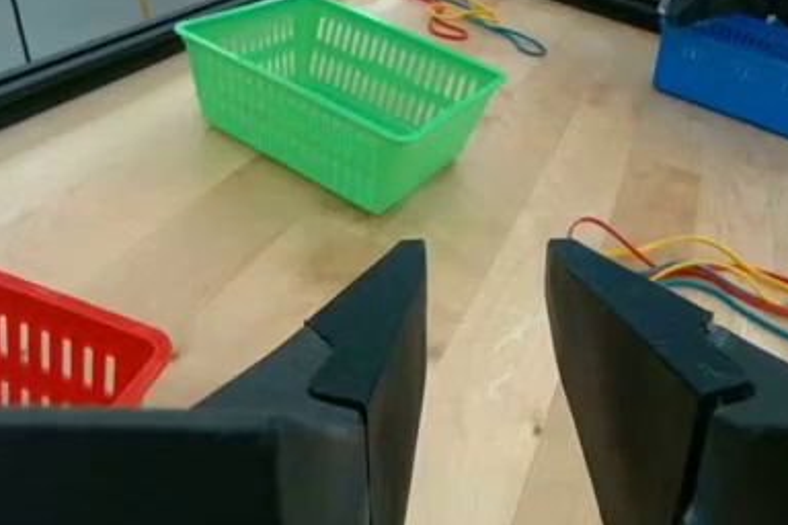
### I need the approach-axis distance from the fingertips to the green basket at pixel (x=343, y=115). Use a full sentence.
For the fingertips to be even with the green basket, the arm must advance 201 mm.

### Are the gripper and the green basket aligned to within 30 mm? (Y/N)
N

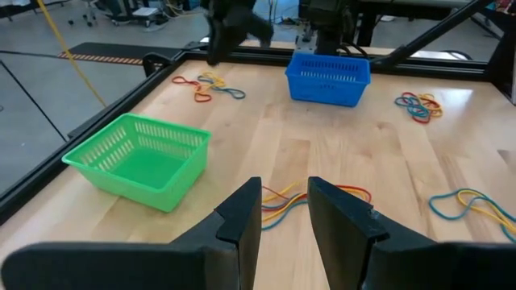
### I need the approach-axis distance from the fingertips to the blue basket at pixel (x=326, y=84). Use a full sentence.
For the fingertips to be even with the blue basket at pixel (x=326, y=84), the arm must advance 391 mm.

